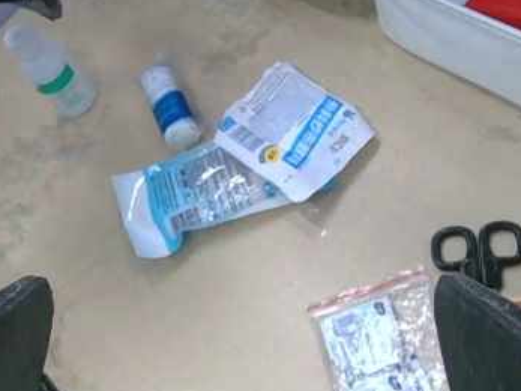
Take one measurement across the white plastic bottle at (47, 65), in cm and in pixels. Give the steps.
Physical span ~ 10.1 cm
Edges: (12, 26), (87, 109)
Span in the image = sqrt((87 - 12)**2 + (109 - 26)**2) = 112 px
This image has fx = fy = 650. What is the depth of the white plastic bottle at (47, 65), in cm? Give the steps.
Distance from the camera = focal length * physical span / span in the image = 650 * 10.1 / 112 = 58.6 cm
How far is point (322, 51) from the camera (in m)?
0.572
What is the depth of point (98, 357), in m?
0.526
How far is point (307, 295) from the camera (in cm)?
48.4
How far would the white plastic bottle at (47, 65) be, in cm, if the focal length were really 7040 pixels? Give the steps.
Distance from the camera = focal length * physical span / span in the image = 7040 * 10.1 / 112 = 634.9 cm
